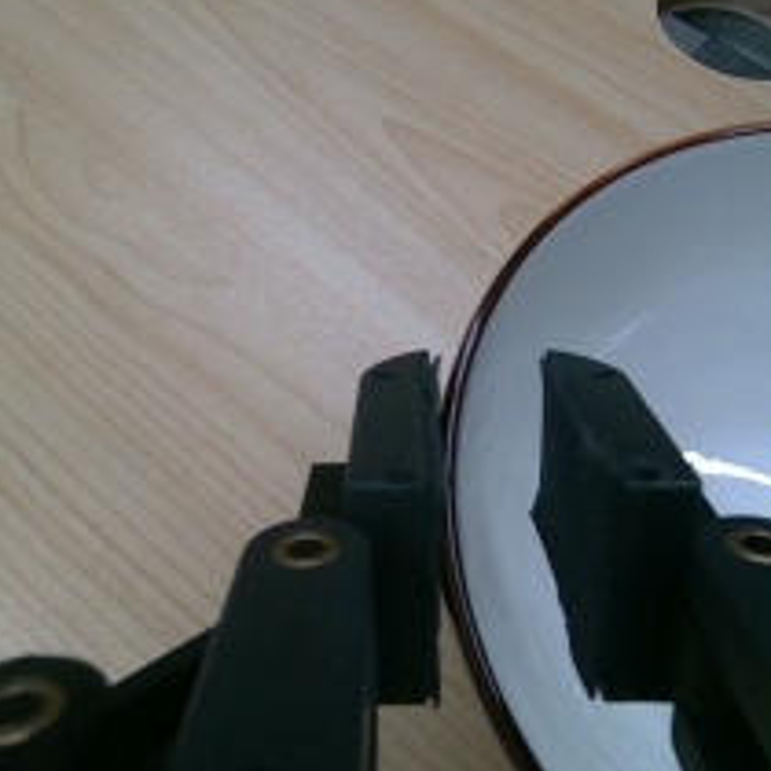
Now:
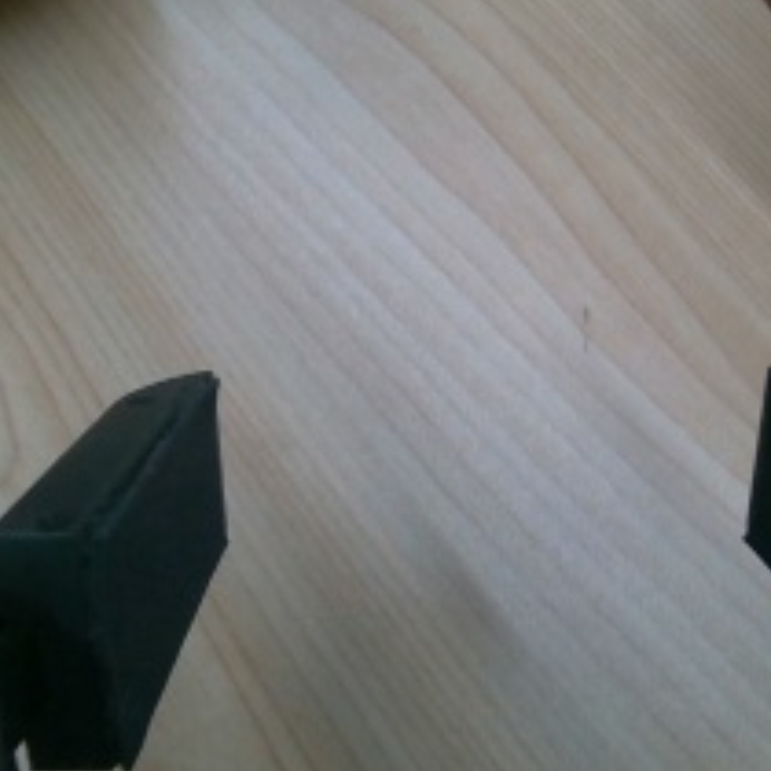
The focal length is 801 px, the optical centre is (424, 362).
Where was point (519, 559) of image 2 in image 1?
out of view
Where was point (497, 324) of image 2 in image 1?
out of view
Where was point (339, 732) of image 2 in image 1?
out of view
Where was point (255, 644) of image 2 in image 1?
out of view
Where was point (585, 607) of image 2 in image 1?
out of view
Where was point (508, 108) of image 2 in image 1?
out of view
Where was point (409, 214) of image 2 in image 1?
out of view
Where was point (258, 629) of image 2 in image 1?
out of view
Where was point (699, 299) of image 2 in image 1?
out of view
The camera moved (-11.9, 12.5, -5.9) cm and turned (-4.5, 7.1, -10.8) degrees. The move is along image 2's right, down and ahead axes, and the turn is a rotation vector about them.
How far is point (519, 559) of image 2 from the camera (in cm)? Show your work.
In image 1: out of view, so can't triangulate
Depth by eye ≈ 14.4 cm
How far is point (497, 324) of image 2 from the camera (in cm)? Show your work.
In image 1: out of view, so can't triangulate
Depth by eye ≈ 15.9 cm
